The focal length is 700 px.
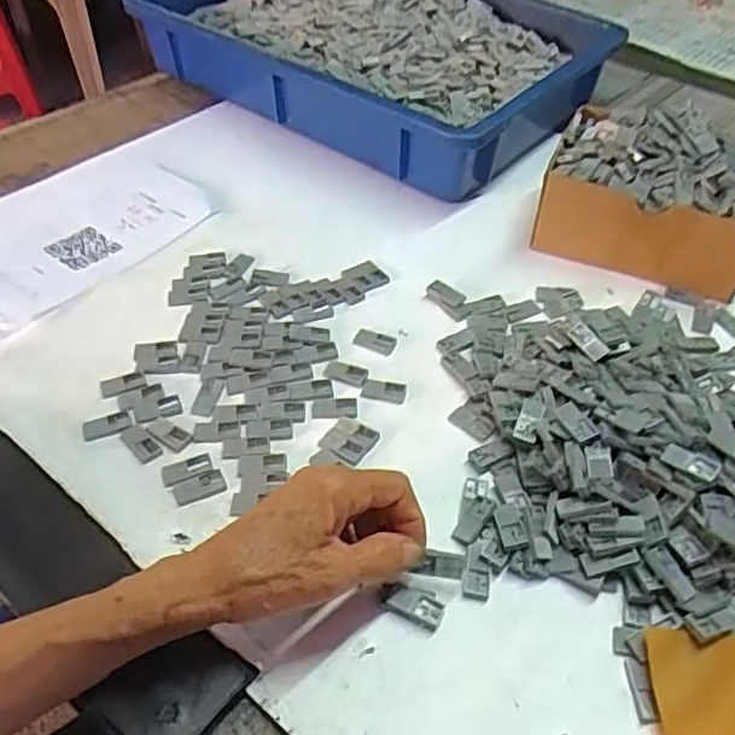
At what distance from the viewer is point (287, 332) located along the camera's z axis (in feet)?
1.585

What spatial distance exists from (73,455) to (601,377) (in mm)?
321

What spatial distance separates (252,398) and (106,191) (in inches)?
11.70

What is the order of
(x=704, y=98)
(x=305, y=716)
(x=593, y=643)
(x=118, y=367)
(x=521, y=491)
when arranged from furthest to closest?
(x=704, y=98) → (x=118, y=367) → (x=521, y=491) → (x=593, y=643) → (x=305, y=716)

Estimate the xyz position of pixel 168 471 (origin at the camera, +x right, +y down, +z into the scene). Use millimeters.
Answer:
(-116, 61, 405)

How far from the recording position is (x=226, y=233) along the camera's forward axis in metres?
0.559

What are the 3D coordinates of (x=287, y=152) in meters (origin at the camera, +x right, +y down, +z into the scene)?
(-0.075, -0.201, 0.656)

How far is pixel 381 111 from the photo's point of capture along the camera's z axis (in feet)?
1.912

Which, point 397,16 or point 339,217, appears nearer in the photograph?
point 339,217

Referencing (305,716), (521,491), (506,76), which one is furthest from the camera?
(506,76)

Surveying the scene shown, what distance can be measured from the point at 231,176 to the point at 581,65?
33.3cm

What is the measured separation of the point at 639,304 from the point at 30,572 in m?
0.429

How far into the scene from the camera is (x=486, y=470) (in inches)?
15.95

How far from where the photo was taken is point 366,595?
350mm

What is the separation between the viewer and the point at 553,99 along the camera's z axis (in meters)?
0.612

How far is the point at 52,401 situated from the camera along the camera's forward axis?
44.2cm

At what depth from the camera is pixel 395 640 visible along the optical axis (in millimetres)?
334

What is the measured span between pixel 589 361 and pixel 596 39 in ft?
1.278

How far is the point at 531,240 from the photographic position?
54.3 centimetres

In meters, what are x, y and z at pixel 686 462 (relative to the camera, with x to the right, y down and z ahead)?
(0.171, 0.051, 0.374)

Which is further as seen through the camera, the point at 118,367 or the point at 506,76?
the point at 506,76

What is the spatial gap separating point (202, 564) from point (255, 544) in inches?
0.95

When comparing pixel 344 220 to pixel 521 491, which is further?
pixel 344 220
